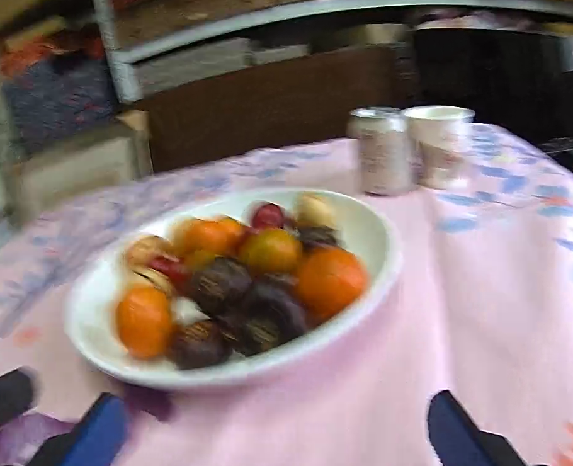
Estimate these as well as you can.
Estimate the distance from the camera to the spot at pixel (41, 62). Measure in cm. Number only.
123.5

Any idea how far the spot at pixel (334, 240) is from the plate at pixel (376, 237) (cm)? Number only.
3.4

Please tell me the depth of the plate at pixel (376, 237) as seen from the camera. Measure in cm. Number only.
29.4

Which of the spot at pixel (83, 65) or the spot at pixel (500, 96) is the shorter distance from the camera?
spot at pixel (500, 96)

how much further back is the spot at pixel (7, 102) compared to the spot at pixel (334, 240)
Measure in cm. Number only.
99.1

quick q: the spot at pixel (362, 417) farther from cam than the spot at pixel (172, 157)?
No.

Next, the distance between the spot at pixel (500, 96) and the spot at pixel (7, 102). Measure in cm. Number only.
184.0

